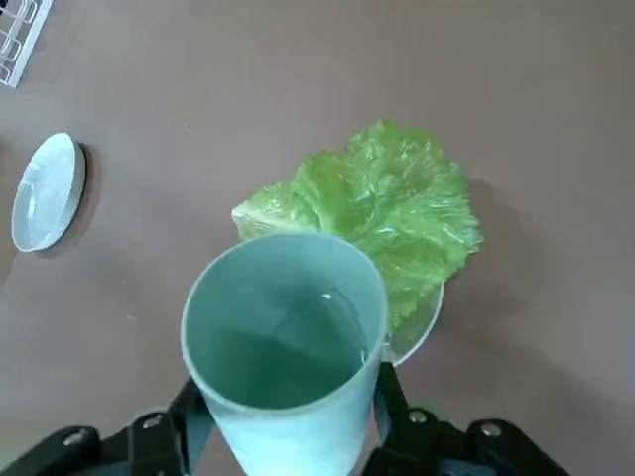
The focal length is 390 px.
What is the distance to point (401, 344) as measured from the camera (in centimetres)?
21.0

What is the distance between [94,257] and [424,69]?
1.454 feet

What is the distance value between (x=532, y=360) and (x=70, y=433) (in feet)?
0.733

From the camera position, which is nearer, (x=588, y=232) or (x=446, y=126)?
(x=588, y=232)

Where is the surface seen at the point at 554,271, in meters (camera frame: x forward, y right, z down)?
(0.223, 0.138, 0.019)

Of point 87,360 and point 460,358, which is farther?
point 87,360

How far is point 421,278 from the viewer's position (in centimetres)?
20.7

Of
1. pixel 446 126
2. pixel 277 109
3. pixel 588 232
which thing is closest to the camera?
pixel 588 232

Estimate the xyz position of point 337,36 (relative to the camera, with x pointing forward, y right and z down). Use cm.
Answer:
(35.2, 1.8, -18.8)

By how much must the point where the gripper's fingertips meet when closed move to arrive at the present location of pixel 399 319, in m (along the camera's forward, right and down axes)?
(0.051, 0.052, -0.011)

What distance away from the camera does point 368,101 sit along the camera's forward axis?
0.318 m

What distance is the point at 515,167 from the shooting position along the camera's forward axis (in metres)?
0.247

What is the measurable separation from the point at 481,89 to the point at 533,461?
251 millimetres

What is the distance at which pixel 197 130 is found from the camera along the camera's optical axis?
431 mm

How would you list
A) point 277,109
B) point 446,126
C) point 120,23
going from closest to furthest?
point 446,126
point 277,109
point 120,23

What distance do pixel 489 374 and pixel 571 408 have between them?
0.140ft

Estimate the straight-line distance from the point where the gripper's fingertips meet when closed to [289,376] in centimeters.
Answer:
1.9

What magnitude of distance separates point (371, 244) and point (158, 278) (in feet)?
0.912

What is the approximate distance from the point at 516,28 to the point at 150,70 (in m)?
0.451

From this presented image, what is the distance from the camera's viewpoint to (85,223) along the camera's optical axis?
0.518 m

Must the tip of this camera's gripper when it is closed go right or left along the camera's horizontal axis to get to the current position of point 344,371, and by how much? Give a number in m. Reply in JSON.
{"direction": "right", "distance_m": 0.020}

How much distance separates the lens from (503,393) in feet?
0.732

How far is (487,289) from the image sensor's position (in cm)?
24.0

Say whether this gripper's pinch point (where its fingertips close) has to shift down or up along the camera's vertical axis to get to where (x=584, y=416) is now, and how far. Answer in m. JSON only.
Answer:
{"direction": "down", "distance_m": 0.039}

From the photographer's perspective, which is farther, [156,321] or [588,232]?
[156,321]

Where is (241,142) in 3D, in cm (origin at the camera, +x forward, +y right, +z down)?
(38.8, -7.8, -9.9)

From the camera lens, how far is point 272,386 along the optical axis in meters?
0.171
